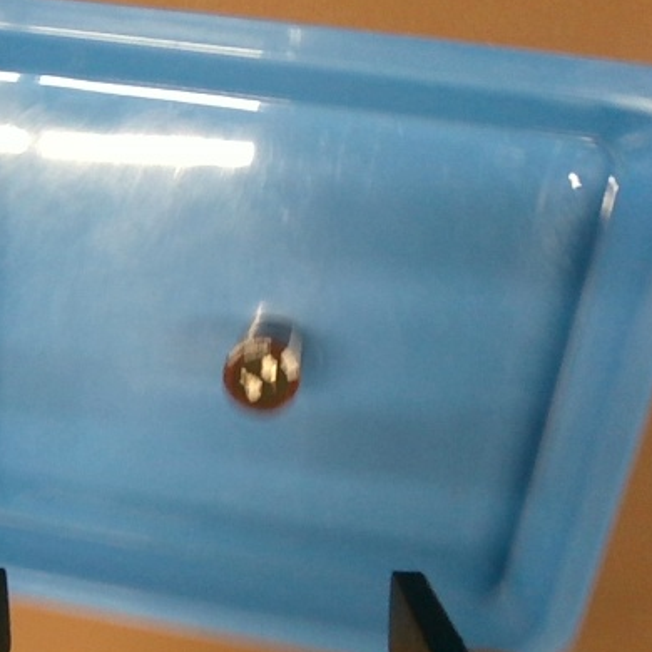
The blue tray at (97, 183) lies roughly 19.1 cm from the fingertips.
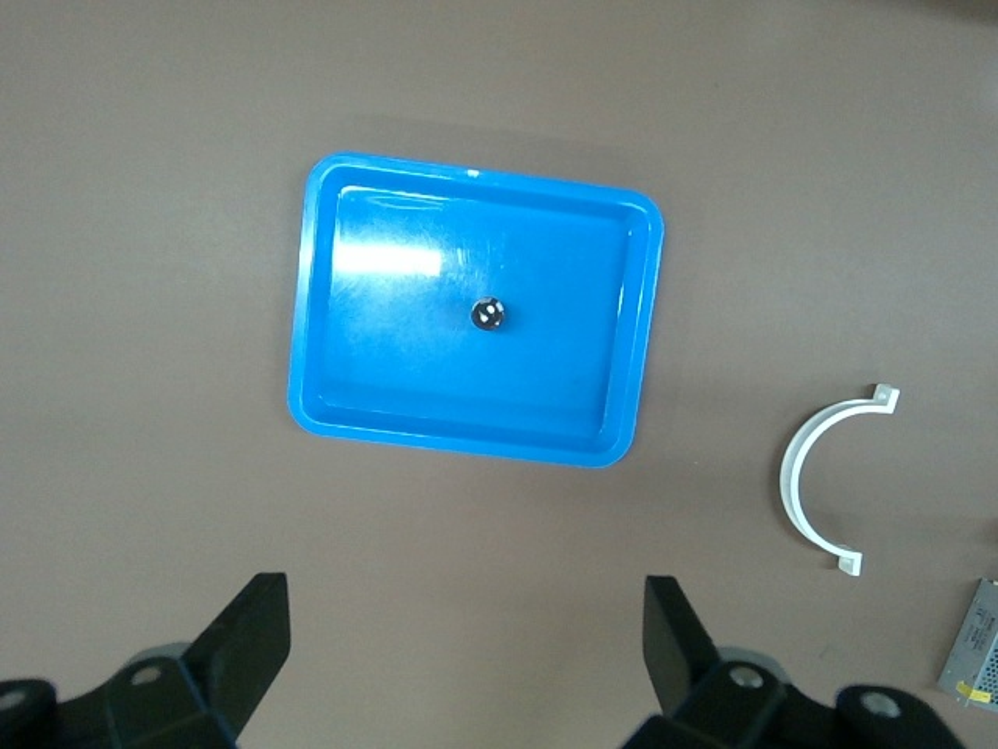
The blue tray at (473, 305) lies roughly 40.6 cm from the fingertips.
